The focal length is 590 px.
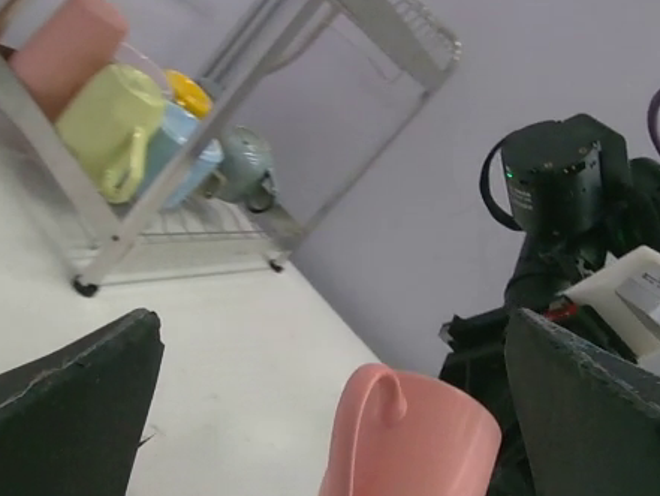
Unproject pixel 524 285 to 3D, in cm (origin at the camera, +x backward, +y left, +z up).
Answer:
(-36.1, -12.0, -2.3)

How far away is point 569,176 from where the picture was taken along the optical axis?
13.32 inches

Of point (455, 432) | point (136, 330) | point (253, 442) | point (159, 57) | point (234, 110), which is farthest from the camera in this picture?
point (159, 57)

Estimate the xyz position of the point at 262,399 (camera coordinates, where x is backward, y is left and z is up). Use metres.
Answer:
(-0.605, 0.069, -0.156)

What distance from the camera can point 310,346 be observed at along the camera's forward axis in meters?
0.774

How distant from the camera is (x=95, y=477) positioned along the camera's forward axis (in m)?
0.108

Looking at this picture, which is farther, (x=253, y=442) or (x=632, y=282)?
(x=253, y=442)

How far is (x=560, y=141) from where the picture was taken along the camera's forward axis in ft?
1.151

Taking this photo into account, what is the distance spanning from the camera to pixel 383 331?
93.9 centimetres

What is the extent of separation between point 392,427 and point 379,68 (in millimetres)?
728

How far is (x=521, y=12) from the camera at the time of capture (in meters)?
0.843

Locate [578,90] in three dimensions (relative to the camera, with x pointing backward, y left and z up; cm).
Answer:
(-81.5, -34.8, 22.0)

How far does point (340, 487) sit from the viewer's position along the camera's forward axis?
0.860ft

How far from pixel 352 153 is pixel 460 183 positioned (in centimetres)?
17.7

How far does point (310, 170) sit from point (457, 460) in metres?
0.726

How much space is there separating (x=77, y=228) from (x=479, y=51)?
0.612 m

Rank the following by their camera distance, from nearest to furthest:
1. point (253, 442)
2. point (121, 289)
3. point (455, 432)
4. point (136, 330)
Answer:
point (136, 330) < point (455, 432) < point (253, 442) < point (121, 289)

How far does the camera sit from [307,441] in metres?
0.603

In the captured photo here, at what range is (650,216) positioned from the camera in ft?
1.207

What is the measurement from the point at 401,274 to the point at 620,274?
2.074 ft

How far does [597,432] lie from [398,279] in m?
0.835

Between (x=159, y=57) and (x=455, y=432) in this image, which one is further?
(x=159, y=57)

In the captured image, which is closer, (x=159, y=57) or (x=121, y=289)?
(x=121, y=289)
